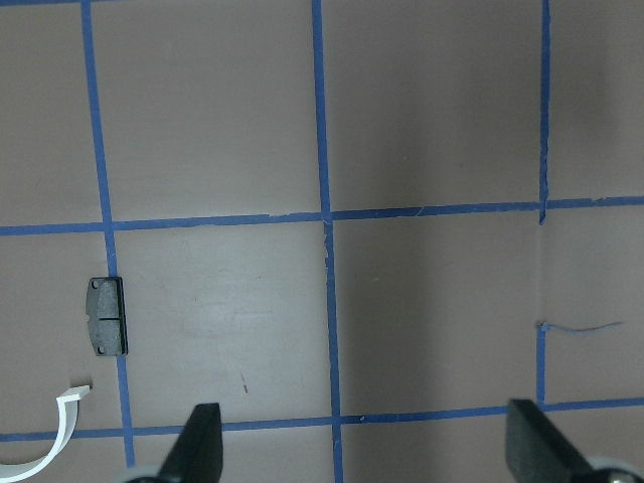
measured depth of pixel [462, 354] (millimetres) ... 555
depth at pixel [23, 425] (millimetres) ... 541
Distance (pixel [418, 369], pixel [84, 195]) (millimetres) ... 419
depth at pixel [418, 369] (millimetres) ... 552
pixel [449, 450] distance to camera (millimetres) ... 570
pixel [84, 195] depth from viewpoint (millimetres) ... 501
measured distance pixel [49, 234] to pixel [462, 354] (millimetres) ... 481
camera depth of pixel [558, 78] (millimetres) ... 496
